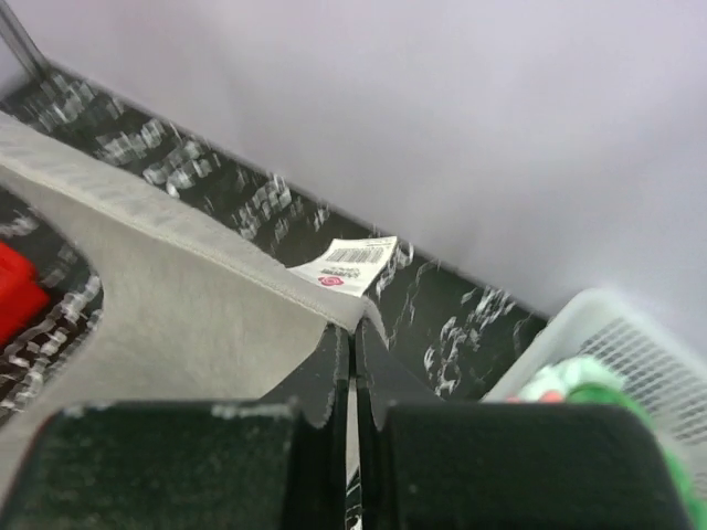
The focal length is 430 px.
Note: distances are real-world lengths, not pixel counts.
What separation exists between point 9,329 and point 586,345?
69.6cm

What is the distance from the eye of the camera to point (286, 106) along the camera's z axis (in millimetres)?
525

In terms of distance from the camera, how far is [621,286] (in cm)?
46.9

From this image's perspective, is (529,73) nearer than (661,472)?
No

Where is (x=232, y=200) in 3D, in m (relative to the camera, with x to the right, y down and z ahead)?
(-0.185, -0.102, 0.636)

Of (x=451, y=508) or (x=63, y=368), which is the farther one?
(x=63, y=368)

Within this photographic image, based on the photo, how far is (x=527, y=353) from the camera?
44.9 centimetres

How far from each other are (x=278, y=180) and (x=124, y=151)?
0.813 ft

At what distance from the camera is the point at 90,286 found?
0.558 m

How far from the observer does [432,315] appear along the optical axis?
1.870ft

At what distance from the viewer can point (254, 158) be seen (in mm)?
659

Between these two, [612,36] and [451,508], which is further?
[612,36]

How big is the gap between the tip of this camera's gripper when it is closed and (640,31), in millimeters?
288

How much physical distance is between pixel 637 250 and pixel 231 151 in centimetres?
56.5

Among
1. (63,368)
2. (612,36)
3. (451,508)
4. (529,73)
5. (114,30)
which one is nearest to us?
(451,508)

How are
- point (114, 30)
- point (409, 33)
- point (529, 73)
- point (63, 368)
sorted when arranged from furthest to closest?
1. point (114, 30)
2. point (63, 368)
3. point (409, 33)
4. point (529, 73)

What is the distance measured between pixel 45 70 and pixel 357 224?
61.7 cm

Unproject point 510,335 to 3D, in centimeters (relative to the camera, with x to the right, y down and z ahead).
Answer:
(20.0, 8.5, 56.4)

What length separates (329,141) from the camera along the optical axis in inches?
21.02

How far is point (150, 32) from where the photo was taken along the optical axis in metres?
0.548

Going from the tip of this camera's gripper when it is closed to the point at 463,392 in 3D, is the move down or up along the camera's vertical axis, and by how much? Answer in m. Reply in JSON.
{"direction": "down", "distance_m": 0.130}

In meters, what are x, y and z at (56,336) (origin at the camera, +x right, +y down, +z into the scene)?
(-0.370, 0.082, 0.525)

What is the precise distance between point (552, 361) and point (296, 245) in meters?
0.362

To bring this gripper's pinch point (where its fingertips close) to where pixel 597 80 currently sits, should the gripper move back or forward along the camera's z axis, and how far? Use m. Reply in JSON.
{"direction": "forward", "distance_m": 0.168}

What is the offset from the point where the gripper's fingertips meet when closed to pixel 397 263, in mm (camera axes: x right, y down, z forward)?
(56, -28, 454)

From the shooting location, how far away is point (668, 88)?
29.7cm

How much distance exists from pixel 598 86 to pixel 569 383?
32.5 cm
